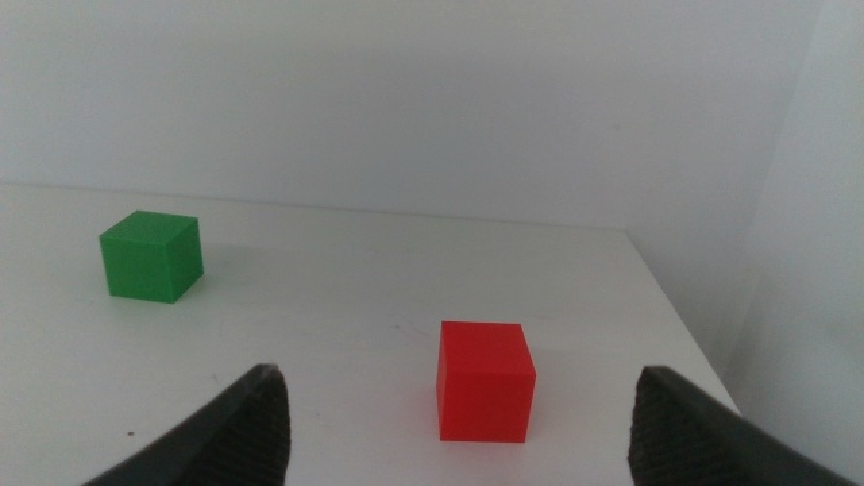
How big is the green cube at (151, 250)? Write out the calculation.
Real span ≈ 7.1 cm
Edge pixels: (151, 212), (151, 300)
Span in pixels = 300 - 212 = 88 px
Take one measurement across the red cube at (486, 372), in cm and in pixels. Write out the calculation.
Real span ≈ 7.0 cm
Edge pixels: (486, 323), (486, 442)
Span in pixels = 442 - 323 = 119 px
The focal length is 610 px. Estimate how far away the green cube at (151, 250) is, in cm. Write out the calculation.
Distance = focal length · real span / span in pixels = 610 · 7.1 / 88 = 49.2 cm
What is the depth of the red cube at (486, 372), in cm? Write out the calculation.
Distance = focal length · real span / span in pixels = 610 · 7.0 / 119 = 35.9 cm
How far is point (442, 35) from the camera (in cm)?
58.8
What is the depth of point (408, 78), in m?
0.606
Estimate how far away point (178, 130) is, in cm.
63.0
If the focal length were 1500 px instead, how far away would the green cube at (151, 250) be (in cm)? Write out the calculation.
Distance = focal length · real span / span in pixels = 1500 · 7.1 / 88 = 121.0 cm
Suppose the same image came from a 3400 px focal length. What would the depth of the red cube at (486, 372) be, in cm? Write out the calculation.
Distance = focal length · real span / span in pixels = 3400 · 7.0 / 119 = 200.0 cm
